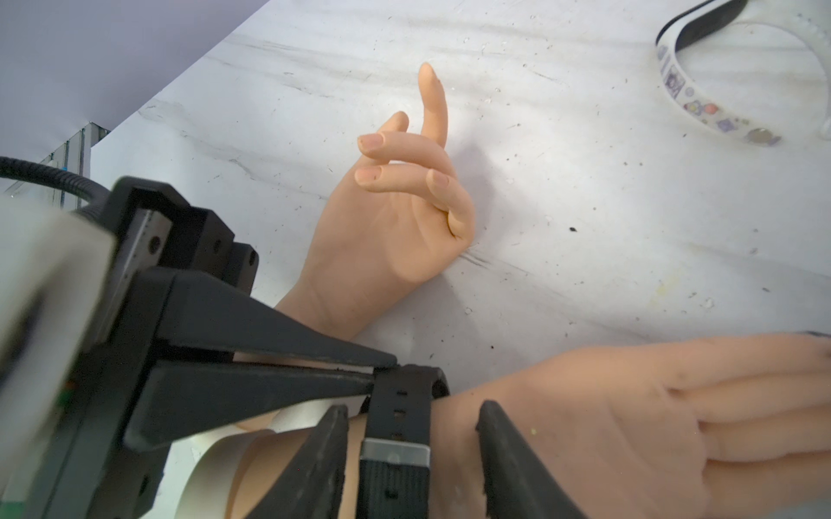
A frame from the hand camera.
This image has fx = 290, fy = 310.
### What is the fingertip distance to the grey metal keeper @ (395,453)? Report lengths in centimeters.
Roughly 1.1 centimeters

